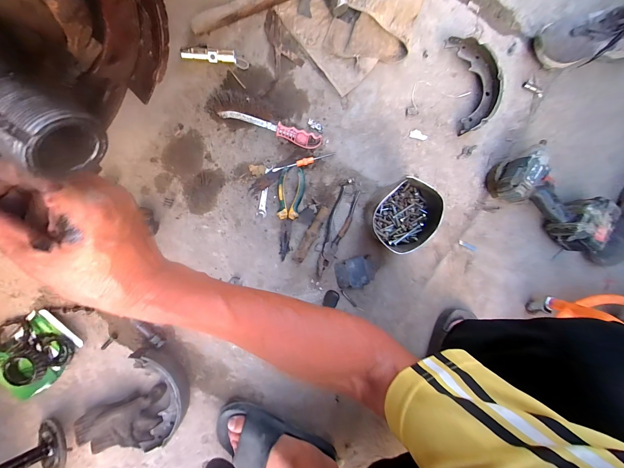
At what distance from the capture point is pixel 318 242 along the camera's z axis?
58.3 cm

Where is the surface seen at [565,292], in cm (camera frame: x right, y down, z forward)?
(60.5, 13.8, 63.4)

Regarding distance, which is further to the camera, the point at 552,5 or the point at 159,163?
the point at 552,5

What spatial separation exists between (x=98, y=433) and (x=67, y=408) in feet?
0.294

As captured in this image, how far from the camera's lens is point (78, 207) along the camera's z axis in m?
0.172

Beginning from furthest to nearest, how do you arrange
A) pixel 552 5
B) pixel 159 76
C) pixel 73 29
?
pixel 552 5 → pixel 159 76 → pixel 73 29

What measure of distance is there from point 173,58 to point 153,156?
19.1cm

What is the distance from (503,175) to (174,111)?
2.318 ft

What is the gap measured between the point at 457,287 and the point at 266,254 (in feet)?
1.444

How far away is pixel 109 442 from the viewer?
21.09 inches

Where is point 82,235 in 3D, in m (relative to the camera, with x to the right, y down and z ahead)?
(-0.151, 0.001, 0.176)

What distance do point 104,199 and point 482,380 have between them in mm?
333

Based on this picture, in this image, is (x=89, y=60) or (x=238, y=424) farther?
(x=238, y=424)

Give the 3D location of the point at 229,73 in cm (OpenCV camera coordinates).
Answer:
(-16.9, -33.1, 54.8)

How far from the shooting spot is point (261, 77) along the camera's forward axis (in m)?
0.554

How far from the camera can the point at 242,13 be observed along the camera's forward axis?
0.524 m

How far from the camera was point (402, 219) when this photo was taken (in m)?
0.562

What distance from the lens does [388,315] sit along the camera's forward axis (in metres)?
0.599

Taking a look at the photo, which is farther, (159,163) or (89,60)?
(159,163)

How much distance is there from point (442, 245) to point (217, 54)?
61.4cm

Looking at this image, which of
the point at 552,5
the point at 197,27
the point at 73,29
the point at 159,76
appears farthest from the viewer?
the point at 552,5

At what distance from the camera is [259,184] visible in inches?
21.95

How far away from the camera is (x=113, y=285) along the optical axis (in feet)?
0.636
